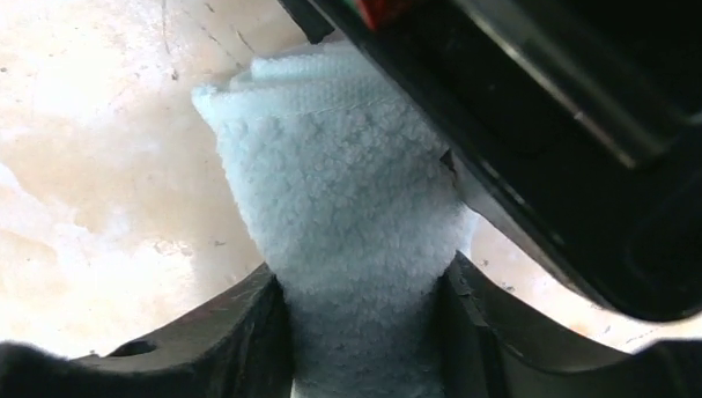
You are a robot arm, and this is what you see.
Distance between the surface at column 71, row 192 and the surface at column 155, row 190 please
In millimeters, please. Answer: Taking depth into account, the surface at column 71, row 192 and the surface at column 155, row 190 are 21 mm apart.
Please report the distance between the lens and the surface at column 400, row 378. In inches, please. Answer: Relative to the camera, the surface at column 400, row 378 sits at a depth of 4.8 in.
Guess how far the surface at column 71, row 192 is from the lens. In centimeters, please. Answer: Looking through the camera, the surface at column 71, row 192 is about 13.5 cm away.
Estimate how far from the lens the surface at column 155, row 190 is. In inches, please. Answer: Looking through the camera, the surface at column 155, row 190 is about 5.5 in away.
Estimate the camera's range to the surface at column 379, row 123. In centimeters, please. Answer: The camera sees the surface at column 379, row 123 at a depth of 10.4 cm.
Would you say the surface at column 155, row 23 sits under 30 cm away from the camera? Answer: Yes
